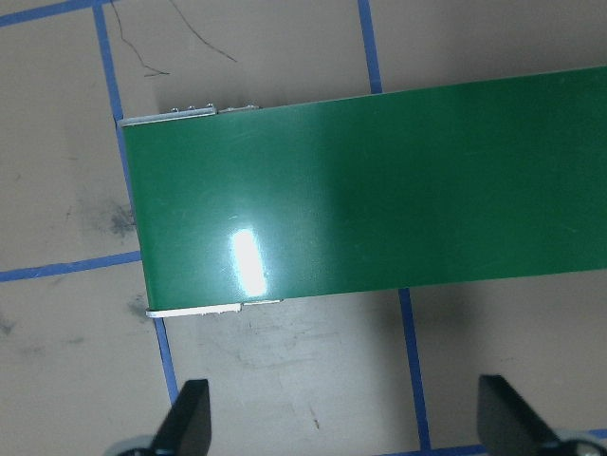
Identify whichever of point (349, 332) and point (558, 196) lies farther from the camera. Tell me briefly.
Point (349, 332), by depth.
Tell me the distance from the viewpoint to point (542, 403). (Unit: centimetres) Tell me briefly.
Around 42 centimetres.
Distance of point (521, 436) from the lens? (Unit: centimetres) Tell me briefly.
The depth is 12 centimetres.
